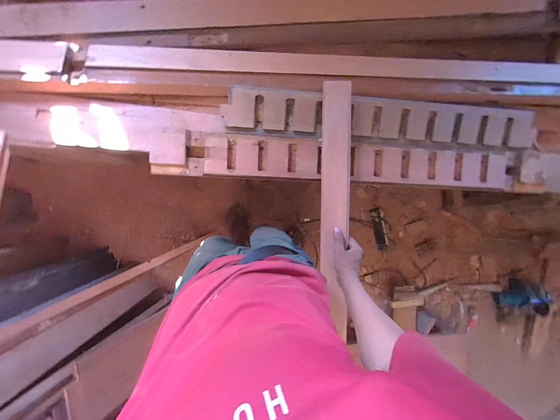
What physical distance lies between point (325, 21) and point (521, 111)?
66.4cm

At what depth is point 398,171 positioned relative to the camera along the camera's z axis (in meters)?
0.73

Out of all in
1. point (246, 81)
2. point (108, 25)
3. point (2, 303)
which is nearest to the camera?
point (246, 81)

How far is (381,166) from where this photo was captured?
2.389 feet

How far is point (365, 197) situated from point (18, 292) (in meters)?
1.71

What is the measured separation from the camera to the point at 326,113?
0.64 meters

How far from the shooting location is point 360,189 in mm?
1633

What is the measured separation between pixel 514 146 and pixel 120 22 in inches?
48.93

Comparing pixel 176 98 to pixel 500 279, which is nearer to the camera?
pixel 176 98

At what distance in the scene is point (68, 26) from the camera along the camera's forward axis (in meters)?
0.70

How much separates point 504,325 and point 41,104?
292.5 cm

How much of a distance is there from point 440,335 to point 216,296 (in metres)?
2.06

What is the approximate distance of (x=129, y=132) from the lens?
2.335 feet

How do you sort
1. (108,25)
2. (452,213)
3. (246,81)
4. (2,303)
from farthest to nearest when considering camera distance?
(452,213), (2,303), (108,25), (246,81)

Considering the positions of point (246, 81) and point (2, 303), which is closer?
point (246, 81)

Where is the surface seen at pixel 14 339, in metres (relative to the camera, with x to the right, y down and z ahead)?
(-0.716, 0.349, 0.670)

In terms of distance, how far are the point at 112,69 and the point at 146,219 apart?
92.3 centimetres

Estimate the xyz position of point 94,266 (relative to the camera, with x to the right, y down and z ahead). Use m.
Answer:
(-0.920, 0.278, 1.231)

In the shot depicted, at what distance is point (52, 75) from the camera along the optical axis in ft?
2.16

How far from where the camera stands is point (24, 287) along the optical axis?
93.8 centimetres

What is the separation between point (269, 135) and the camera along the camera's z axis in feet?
2.26

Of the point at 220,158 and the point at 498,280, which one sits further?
the point at 498,280

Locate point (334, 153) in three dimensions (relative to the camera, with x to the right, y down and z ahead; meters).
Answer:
(0.141, -0.145, 0.642)
